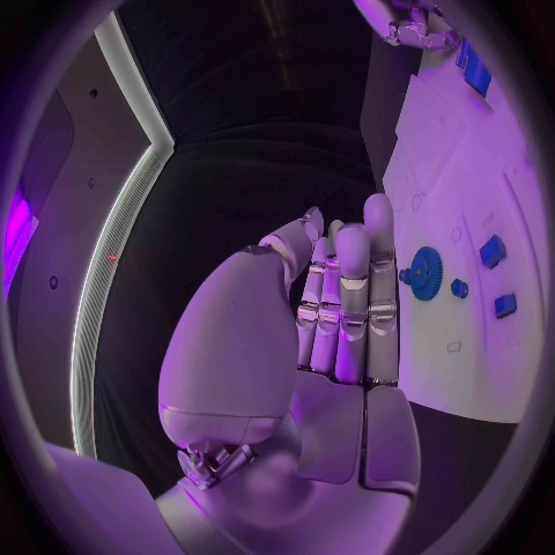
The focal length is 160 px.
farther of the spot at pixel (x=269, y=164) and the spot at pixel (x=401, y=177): The spot at pixel (x=269, y=164).
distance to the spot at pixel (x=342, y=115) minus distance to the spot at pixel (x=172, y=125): -18.5 inches.
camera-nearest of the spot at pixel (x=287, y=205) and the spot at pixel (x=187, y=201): The spot at pixel (x=287, y=205).
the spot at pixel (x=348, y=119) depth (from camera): 28.7 inches.
